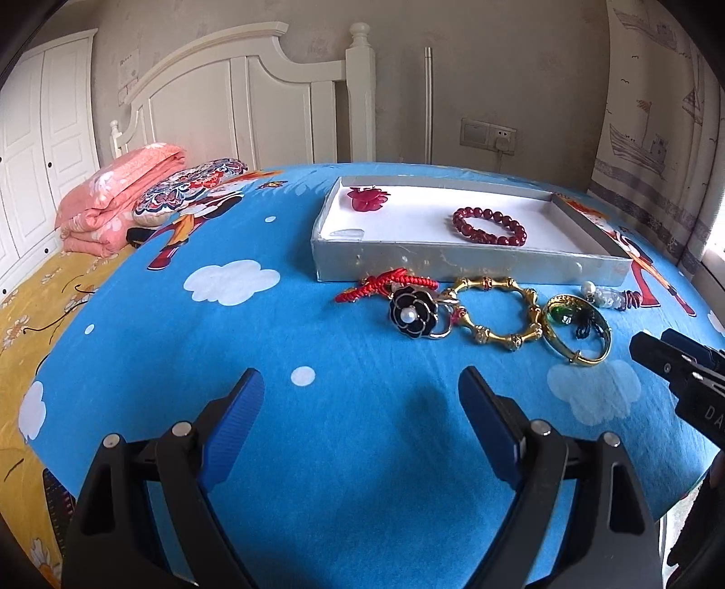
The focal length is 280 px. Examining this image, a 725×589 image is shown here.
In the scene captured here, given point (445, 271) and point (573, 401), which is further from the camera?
point (445, 271)

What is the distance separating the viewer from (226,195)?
0.375 metres

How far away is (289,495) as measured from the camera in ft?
0.292

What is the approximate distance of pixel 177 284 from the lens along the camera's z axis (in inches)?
8.05

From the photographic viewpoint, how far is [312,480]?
0.095 metres

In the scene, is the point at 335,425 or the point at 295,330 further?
the point at 295,330

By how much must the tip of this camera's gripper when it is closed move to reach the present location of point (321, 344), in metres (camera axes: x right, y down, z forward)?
(-0.022, -0.009, 0.023)

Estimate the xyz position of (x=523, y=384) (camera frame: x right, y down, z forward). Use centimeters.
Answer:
(8.5, 4.6, 12.5)

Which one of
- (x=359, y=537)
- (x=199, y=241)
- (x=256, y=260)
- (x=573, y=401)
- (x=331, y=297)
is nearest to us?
(x=359, y=537)

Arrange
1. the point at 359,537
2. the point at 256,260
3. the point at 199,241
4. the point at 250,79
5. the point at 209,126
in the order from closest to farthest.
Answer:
the point at 359,537
the point at 256,260
the point at 199,241
the point at 250,79
the point at 209,126

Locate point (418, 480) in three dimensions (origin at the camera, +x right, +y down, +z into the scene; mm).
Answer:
(23, 73, 94)

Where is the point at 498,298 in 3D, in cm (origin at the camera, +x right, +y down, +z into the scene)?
(9.5, 0.0, 17.9)

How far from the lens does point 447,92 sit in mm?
632

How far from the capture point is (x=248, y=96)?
0.728 meters

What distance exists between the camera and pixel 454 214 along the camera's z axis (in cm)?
26.7

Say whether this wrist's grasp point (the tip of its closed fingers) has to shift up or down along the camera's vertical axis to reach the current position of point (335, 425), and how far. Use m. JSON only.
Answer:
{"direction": "down", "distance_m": 0.022}

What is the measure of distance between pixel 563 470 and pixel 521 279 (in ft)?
0.556

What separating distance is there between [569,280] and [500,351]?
11.3 cm

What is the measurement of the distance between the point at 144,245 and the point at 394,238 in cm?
31.4

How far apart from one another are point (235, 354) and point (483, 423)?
0.131 metres

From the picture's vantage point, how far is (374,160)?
2.621 feet

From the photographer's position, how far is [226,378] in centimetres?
13.4

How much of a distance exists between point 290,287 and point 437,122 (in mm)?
779

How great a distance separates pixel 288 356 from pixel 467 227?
7.49 inches

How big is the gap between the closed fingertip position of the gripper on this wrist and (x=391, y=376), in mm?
17

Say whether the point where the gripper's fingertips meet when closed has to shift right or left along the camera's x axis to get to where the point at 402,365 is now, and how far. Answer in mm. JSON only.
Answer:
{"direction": "right", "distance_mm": 21}

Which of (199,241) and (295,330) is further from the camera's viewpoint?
(199,241)
